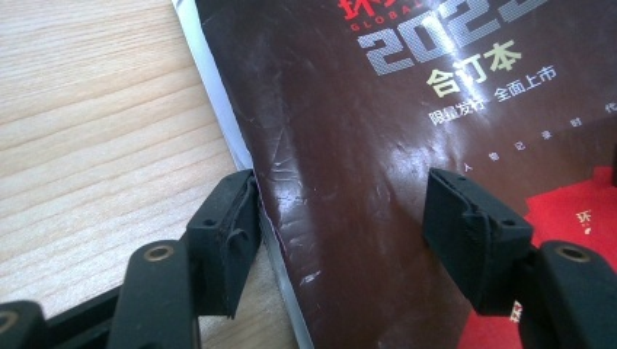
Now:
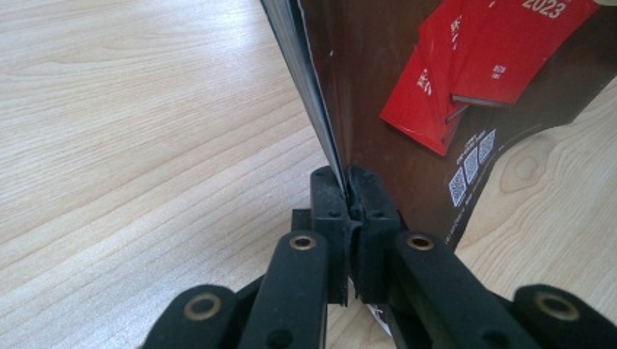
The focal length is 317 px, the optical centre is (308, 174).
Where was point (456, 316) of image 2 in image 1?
on the gripper
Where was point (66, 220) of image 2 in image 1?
[76, 111]
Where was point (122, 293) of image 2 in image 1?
[122, 206]
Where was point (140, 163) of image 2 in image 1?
[170, 61]
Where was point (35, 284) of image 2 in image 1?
[31, 176]
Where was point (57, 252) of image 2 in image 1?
[60, 145]
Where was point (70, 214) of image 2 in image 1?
[82, 106]
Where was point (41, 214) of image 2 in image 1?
[52, 100]
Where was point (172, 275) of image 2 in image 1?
[183, 197]
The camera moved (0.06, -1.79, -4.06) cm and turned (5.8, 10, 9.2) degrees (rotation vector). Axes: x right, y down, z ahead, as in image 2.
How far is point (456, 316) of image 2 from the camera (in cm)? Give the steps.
In image 1: it moves with the camera, so can't triangulate
Depth ≈ 5.0 cm
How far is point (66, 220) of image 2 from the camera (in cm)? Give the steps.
In image 1: (76, 111)
Lens distortion: small
Corrected for the turn = (76, 111) rotated by (-5.8, -10, -9.2) degrees = (-25, 185)
Shift in x = -25 - 66 = -91 px
Pixels from centre = -25 - 308 = -333 px
Depth = (focal length · move right - pixels from centre · move ahead) / shift = (317 · 0.06 - (-333) · (-4.06)) / (-91) = (19.02 - 1351.98) / (-91) = -1332.96 / (-91) = 14.6 cm
